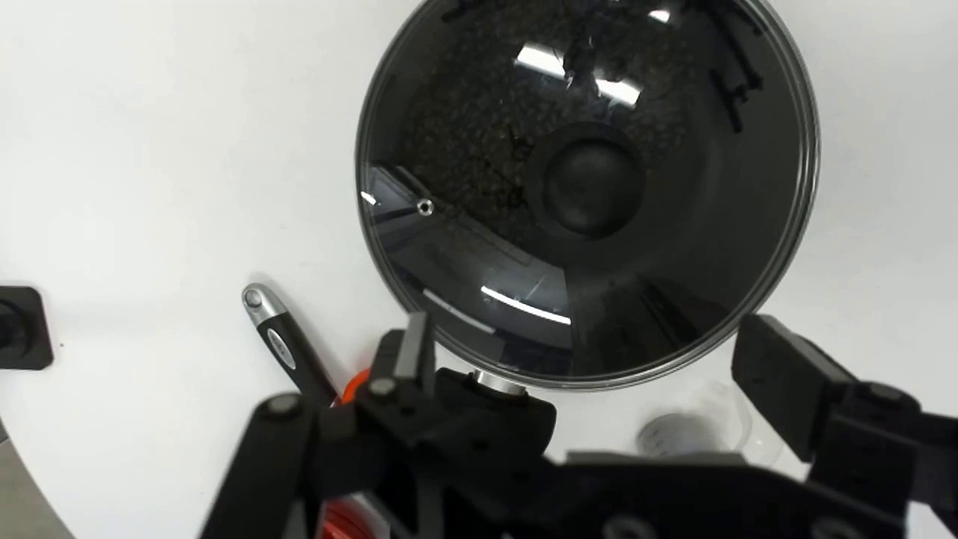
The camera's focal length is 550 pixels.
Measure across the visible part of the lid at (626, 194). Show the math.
Real span ~ 25.6 cm
Opposite edges: (358, 194), (813, 194)
Span in pixels = 813 - 358 = 455 px
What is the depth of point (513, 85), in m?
0.384
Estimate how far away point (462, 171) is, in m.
0.399
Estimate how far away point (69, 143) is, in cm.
44.1
